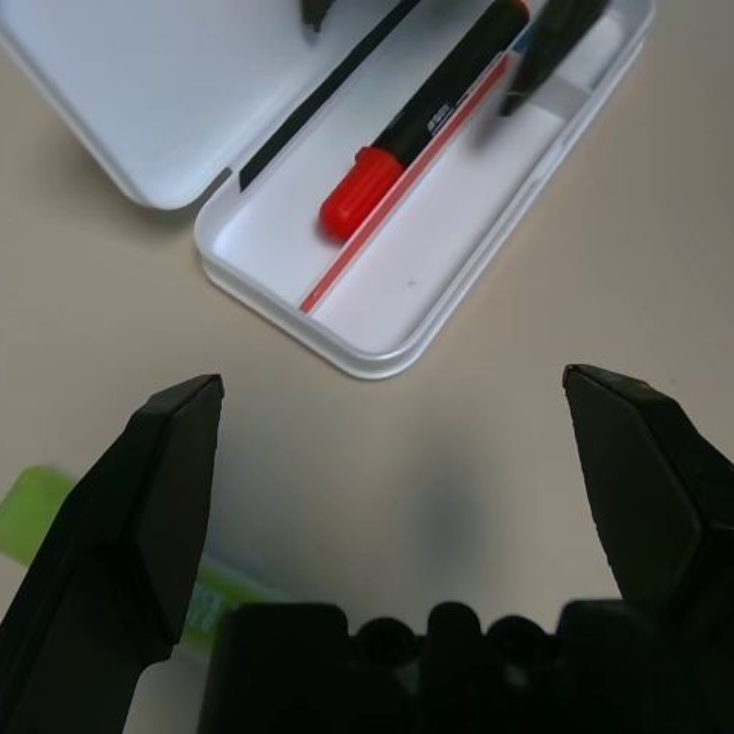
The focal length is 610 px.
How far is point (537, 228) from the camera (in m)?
0.218
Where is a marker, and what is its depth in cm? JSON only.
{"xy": [381, 164], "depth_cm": 20.9}
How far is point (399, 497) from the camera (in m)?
0.180
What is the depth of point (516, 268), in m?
0.212
